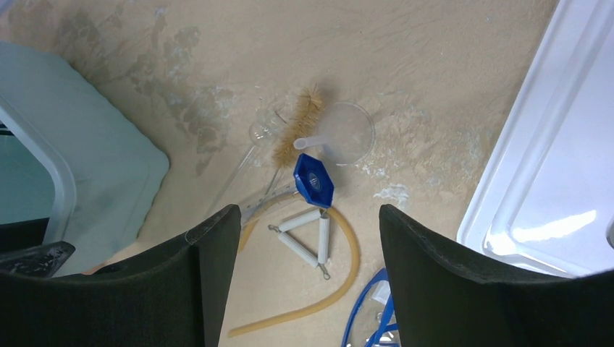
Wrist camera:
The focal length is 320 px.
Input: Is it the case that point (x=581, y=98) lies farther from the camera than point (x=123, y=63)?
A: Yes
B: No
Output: B
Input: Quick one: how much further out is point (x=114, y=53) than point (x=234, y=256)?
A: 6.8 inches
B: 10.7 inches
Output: B
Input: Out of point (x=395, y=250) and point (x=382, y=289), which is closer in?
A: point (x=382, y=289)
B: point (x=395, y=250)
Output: B
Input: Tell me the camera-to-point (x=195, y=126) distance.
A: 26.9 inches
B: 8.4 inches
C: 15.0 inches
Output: C
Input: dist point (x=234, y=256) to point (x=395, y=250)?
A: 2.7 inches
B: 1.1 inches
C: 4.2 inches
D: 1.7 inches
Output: A
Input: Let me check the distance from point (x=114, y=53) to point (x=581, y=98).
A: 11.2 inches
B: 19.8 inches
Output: B
